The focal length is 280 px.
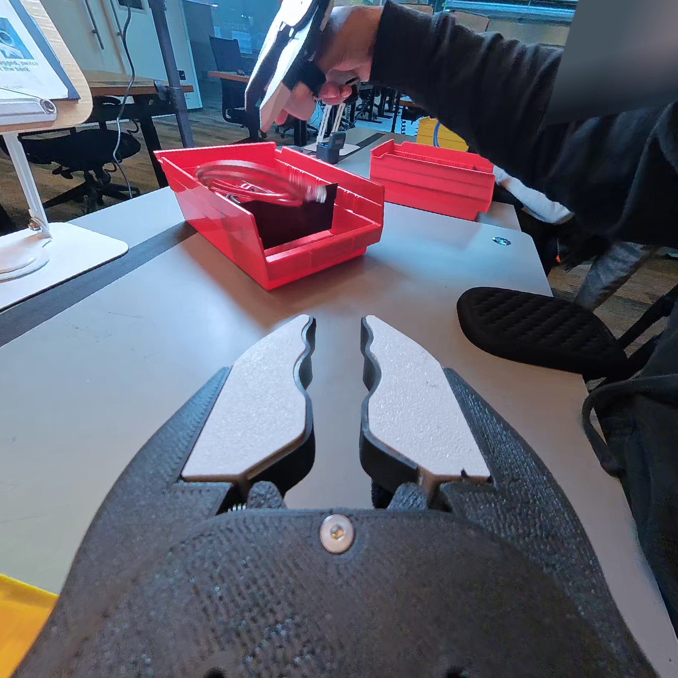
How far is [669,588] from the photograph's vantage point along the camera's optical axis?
0.18 m

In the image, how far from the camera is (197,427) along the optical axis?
0.07 m

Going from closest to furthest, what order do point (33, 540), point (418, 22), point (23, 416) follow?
1. point (33, 540)
2. point (23, 416)
3. point (418, 22)

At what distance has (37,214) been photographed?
0.39 m

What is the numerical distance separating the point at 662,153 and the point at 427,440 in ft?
1.27

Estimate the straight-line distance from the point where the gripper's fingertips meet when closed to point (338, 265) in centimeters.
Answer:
31.1

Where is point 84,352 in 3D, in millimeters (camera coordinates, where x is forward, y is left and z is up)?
(275, 246, -13)

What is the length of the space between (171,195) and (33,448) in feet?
1.75

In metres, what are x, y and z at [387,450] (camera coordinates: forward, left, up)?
(0.068, -0.012, -0.027)

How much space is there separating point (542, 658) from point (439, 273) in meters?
0.45

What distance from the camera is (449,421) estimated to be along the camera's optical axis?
7.6 centimetres

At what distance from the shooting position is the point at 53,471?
0.20 meters

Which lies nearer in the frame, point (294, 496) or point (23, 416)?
point (294, 496)

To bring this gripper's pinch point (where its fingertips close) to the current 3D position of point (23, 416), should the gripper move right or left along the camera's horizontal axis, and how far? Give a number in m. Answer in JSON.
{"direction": "left", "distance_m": 0.251}

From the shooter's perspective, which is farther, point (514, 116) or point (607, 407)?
point (514, 116)

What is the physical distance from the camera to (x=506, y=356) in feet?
1.05

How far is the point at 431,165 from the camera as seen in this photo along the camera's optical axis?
623 mm

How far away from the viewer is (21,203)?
6.554 feet

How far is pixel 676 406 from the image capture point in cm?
23.2

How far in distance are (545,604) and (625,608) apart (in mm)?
233

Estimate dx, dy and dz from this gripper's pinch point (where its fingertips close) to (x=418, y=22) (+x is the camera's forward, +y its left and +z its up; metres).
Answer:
(0.167, -0.088, 0.337)

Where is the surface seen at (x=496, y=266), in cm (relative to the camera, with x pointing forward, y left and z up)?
(47.8, -26.4, 12.2)

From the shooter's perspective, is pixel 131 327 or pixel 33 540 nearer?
pixel 33 540

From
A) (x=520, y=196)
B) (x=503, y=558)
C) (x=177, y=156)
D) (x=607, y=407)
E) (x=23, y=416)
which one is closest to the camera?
(x=503, y=558)

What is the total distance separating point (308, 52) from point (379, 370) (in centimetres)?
38.3

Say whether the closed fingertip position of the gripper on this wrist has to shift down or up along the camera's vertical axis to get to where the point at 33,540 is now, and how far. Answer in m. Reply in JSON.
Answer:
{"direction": "down", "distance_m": 0.131}

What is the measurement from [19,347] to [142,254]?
189mm
